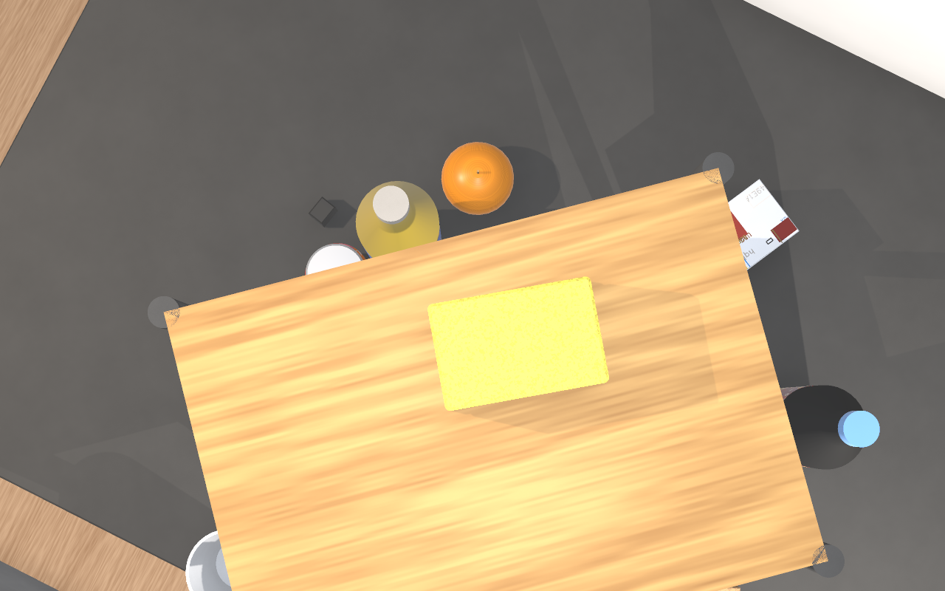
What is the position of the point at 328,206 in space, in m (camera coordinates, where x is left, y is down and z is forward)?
(0.148, -0.091, 1.435)

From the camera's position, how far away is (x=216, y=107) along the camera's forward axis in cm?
146.9

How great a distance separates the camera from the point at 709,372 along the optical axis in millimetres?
929

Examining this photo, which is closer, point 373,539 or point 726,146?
point 373,539

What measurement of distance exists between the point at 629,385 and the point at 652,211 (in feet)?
0.387

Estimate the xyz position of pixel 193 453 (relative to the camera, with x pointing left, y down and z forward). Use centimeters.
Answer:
(28.7, 16.2, 143.9)

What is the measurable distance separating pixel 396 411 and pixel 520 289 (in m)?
0.117

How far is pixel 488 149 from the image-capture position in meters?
1.408

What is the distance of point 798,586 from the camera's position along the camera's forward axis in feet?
4.700

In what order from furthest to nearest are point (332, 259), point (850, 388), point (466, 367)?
point (850, 388) → point (332, 259) → point (466, 367)

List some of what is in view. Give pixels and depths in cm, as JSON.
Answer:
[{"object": "block", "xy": [322, 211], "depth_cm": 143.4}, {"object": "bottle", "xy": [396, 219], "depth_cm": 115.7}]

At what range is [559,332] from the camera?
2.950ft

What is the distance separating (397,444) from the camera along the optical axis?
92.4 cm

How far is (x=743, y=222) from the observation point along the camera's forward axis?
1385 millimetres

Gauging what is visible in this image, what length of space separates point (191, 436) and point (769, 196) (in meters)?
0.636

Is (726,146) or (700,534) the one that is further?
(726,146)

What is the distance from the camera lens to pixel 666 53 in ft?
4.847

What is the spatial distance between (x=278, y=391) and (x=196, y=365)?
57 millimetres
